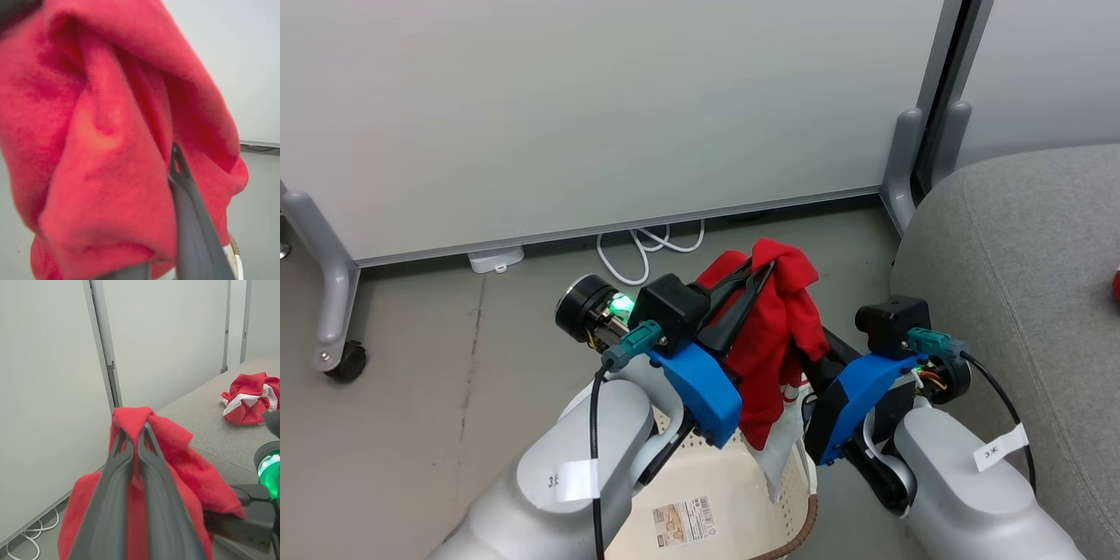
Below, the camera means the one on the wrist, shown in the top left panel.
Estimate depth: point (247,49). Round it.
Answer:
Point (247,49) sits about 19 in away.
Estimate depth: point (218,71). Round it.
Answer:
Point (218,71) sits about 22 in away.
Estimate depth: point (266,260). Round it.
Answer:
Point (266,260) sits about 17 in away.
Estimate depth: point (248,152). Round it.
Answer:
Point (248,152) sits about 28 in away.
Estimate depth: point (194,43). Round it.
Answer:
Point (194,43) sits about 21 in away.
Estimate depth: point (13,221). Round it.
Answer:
Point (13,221) sits about 30 in away.
